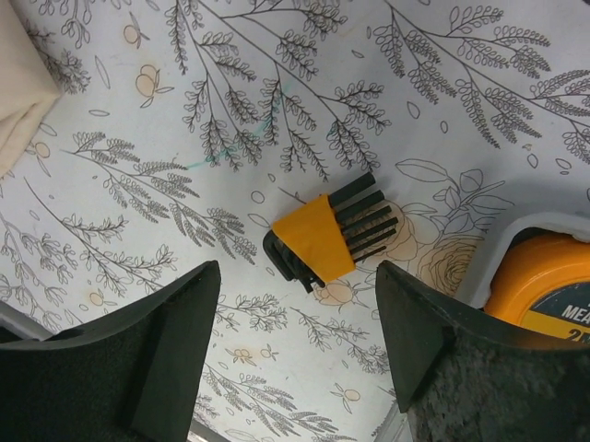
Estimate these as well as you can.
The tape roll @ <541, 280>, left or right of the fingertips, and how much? Right 8 cm
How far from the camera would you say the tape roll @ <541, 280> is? Approx. 12 cm
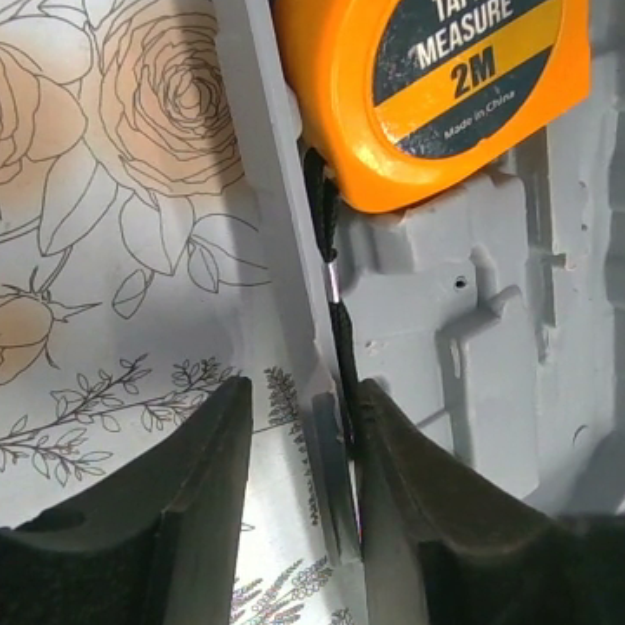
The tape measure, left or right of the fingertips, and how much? Right 2 cm
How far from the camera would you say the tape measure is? Approx. 11 cm
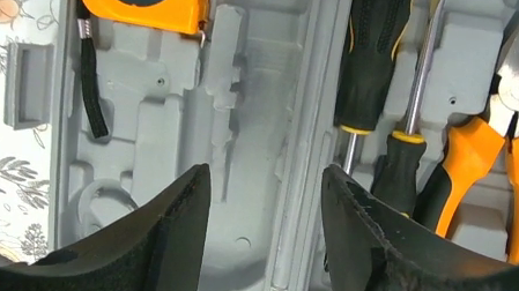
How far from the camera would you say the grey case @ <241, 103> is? Approx. 22 cm
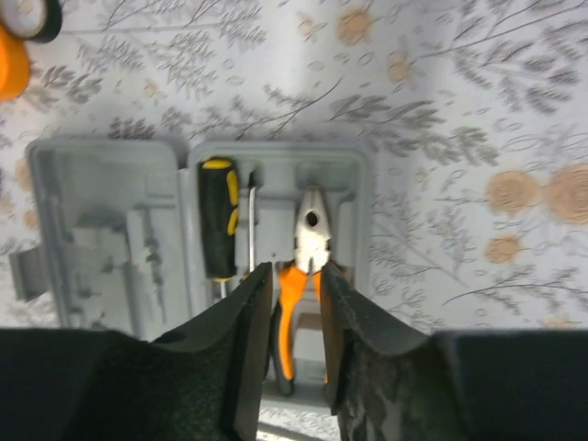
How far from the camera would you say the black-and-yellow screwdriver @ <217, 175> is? Approx. 23 cm
